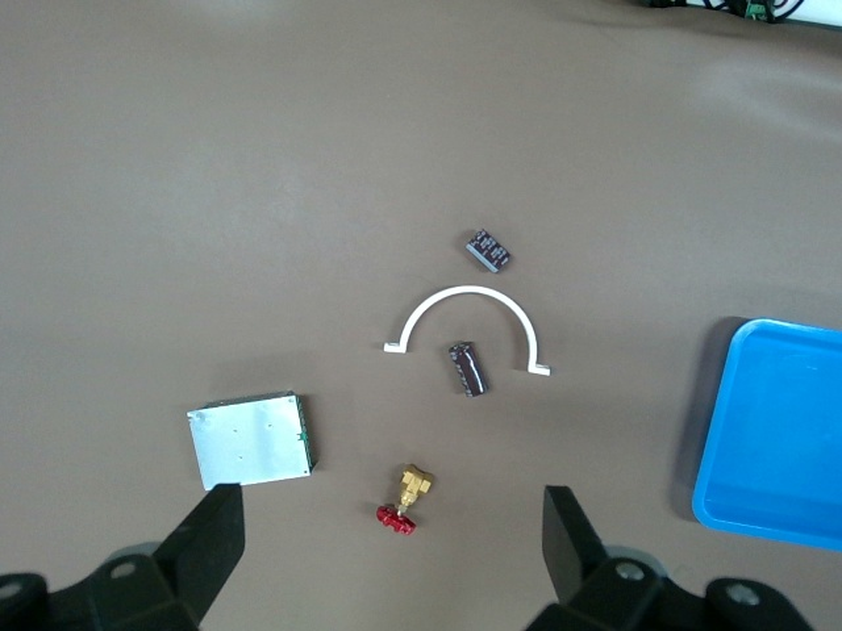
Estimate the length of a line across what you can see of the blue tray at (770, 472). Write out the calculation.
Real size: about 26.0 cm
Opposite edges: (765, 536), (802, 325)
Apparent size = sqrt((802 - 765)^2 + (536 - 325)^2) = 214 px
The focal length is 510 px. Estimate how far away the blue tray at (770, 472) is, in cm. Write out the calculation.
Depth = focal length * real size / apparent size = 510 * 26.0 / 214 = 62.0 cm
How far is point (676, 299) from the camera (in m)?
0.618
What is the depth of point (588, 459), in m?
0.637
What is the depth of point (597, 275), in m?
0.615
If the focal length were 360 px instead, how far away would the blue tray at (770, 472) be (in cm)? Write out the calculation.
Depth = focal length * real size / apparent size = 360 * 26.0 / 214 = 43.7 cm
